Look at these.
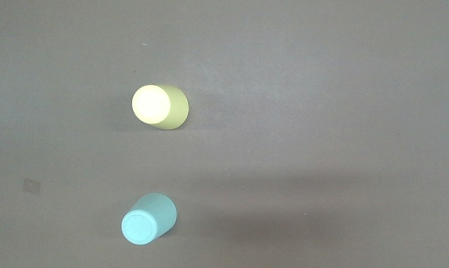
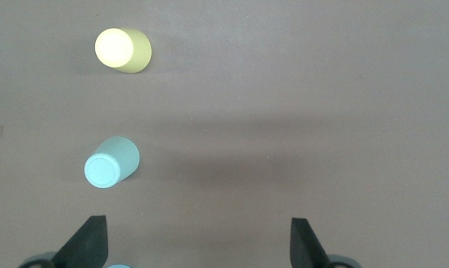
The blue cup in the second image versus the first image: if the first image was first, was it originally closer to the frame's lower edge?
yes
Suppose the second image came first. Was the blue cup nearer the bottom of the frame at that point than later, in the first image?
no
